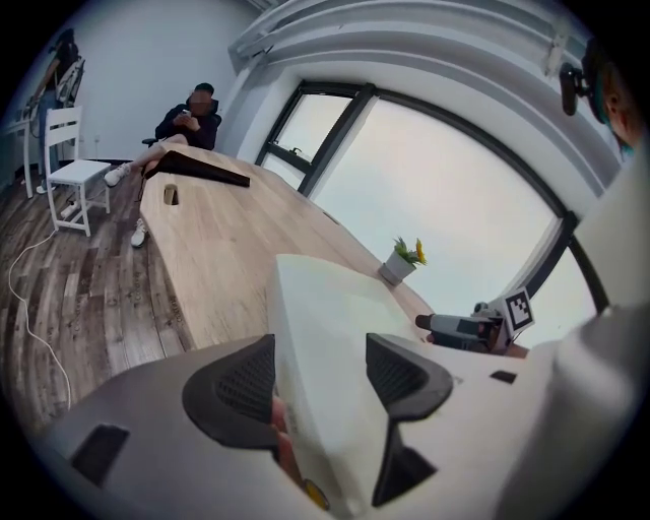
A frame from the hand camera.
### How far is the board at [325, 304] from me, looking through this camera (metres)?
Around 0.169 m

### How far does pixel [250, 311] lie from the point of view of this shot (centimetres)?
Around 17.1 cm

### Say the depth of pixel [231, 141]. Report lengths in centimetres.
Around 148.0 cm

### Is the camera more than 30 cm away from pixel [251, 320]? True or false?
False

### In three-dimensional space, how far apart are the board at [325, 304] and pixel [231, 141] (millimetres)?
Around 2335 mm

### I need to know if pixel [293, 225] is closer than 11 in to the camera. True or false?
False

